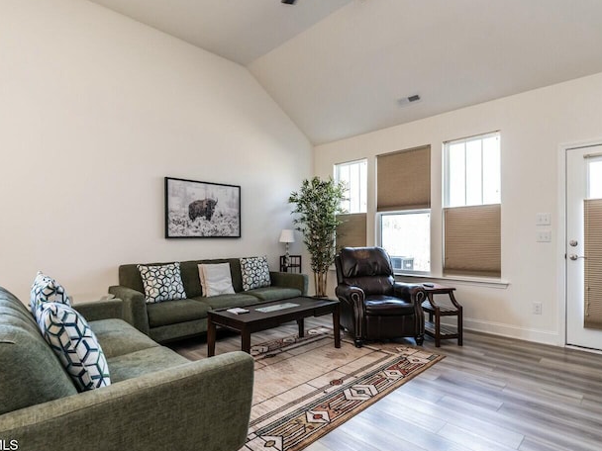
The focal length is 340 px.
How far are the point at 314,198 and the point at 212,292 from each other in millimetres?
2106

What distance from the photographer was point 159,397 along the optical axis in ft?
4.02

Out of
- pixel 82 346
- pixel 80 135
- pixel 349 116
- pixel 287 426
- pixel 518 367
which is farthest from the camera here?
pixel 349 116

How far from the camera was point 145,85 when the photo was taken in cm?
405

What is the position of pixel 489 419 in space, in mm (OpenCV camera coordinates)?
(1192, 1230, 2140)

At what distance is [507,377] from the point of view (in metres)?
2.77

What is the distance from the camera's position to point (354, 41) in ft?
13.3

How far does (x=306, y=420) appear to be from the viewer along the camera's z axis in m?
2.11

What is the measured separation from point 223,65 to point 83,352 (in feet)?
14.6

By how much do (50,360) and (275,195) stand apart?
14.5ft

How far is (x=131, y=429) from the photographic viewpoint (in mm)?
1157

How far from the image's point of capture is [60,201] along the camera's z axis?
3.43 m

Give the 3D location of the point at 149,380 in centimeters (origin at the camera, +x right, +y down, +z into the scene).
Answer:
(-56, 57, 124)

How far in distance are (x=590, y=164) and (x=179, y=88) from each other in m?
4.71

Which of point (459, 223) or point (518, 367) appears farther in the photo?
point (459, 223)

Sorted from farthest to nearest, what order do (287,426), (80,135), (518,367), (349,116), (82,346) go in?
(349,116) > (80,135) > (518,367) > (287,426) > (82,346)

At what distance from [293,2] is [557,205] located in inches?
130

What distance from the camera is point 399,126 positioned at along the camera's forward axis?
494cm

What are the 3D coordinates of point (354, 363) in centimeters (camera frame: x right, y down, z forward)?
(49, 125, 306)

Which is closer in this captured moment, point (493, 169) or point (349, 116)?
point (493, 169)

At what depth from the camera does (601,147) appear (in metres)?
3.38

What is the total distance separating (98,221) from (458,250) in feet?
14.0

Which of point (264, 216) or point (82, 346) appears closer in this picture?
point (82, 346)
